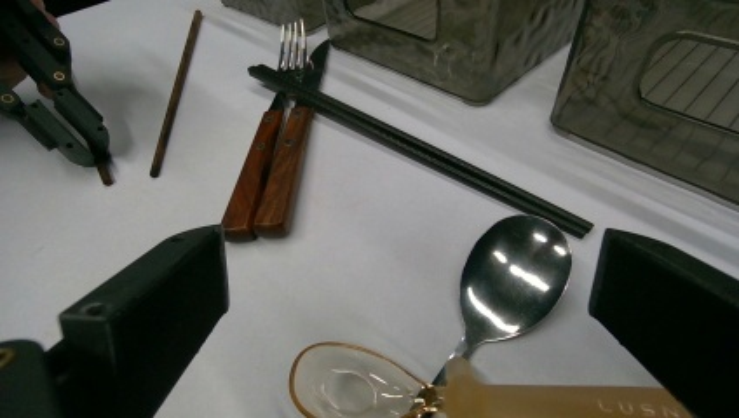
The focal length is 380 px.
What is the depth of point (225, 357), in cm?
14.5
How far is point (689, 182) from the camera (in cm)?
16.9
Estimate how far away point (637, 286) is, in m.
0.076
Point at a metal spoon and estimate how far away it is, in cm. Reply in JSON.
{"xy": [513, 279], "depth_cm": 14.0}
